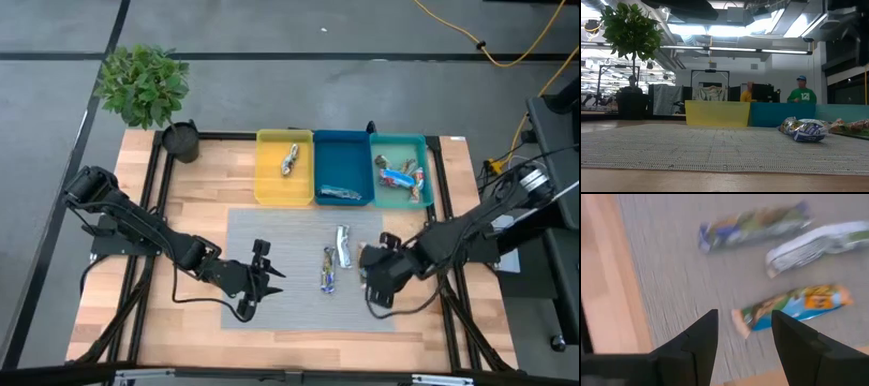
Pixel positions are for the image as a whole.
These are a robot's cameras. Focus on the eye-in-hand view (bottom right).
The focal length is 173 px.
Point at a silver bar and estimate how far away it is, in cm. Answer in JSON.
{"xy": [822, 242], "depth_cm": 17.8}
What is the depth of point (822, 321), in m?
0.200
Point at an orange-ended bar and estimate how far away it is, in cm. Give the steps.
Position in the image: (793, 307)
Edges: (734, 324), (848, 289)
Size in the image = sqrt((848 - 734)**2 + (324 - 289)**2) = 119 px
Physical size ~ 13.8 cm
Depth = focal length * physical size / size in the image = 173 * 13.8 / 119 = 20.1 cm
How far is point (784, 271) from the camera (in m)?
0.206
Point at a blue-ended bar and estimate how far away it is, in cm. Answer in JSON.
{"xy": [751, 224], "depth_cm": 18.9}
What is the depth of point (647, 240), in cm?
22.8
